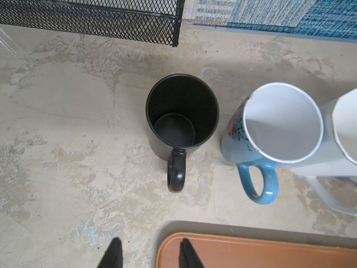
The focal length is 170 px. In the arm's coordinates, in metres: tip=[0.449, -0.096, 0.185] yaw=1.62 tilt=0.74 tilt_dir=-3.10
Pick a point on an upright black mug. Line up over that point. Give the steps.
Upright black mug: at (181, 115)
Where the gripper would land: (153, 220)
Gap right in the image ~ 0.044 m
Gap up in the image ~ 0.150 m
Image right, in the arm's axes = (cos(yaw), sin(yaw)) = (cos(1.62), sin(1.62)) = (-0.049, 0.999)
Image up, in the arm's axes = (-sin(yaw), cos(yaw)) = (-0.999, -0.049)
Move = gap right * image right + gap up * image up = 0.044 * (-0.049, 0.999) + 0.150 * (-0.999, -0.049) = (-0.152, 0.037) m
Goal = tip + move = (0.449, -0.096) + (-0.152, 0.037) = (0.297, -0.059) m
Length of the move = sqrt((-0.152)**2 + 0.037**2) = 0.156 m
Lined up to begin with (within 0.02 m)? 0.156 >= 0.02, so no
